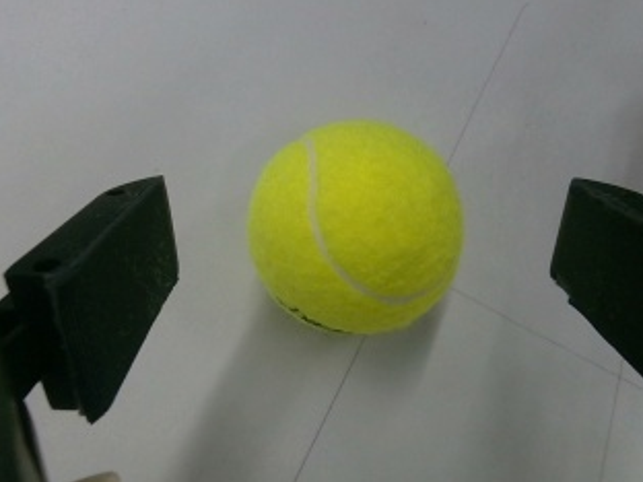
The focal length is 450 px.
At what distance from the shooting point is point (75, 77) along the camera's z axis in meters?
0.20

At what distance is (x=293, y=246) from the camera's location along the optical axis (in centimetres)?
11.4

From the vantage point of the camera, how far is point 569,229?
91 mm

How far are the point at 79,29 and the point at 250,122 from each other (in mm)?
95

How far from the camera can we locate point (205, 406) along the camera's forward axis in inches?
5.73

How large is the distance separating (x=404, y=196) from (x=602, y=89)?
0.19 meters

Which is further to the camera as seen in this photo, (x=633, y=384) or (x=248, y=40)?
(x=248, y=40)

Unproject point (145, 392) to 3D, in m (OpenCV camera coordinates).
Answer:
(-0.057, 0.049, 0.146)

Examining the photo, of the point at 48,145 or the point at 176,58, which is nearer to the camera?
the point at 48,145

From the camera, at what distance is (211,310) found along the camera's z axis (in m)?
0.16

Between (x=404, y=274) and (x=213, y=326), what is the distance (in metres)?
0.08

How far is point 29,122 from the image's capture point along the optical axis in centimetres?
18.5

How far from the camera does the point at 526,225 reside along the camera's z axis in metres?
0.19

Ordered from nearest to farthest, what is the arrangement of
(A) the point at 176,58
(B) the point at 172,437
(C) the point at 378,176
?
1. (C) the point at 378,176
2. (B) the point at 172,437
3. (A) the point at 176,58

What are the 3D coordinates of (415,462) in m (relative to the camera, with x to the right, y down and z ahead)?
(0.031, 0.072, 0.145)

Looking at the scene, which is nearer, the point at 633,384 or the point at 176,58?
the point at 633,384

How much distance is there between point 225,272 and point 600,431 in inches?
5.75

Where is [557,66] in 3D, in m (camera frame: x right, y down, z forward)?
(0.128, -0.094, 0.236)

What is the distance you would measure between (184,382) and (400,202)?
9.3cm

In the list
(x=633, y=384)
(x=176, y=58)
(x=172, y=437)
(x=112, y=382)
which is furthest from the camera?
(x=176, y=58)

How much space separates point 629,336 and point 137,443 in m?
0.14

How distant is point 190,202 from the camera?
17.7 centimetres

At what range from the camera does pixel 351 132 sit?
0.396 feet
